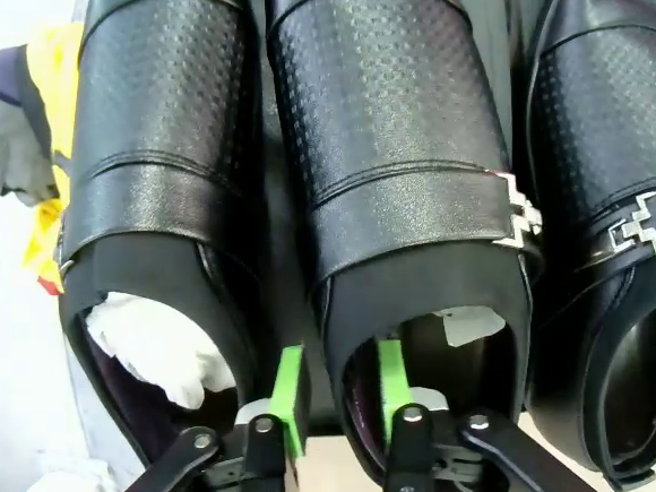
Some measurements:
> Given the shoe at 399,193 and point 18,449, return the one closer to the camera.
shoe at 399,193
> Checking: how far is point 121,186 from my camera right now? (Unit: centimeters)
10.9
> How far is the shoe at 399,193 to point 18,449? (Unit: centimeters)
201.6
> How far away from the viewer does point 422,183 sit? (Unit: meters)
0.111
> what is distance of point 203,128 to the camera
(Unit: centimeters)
12.4
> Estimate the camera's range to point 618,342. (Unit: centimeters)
12.3
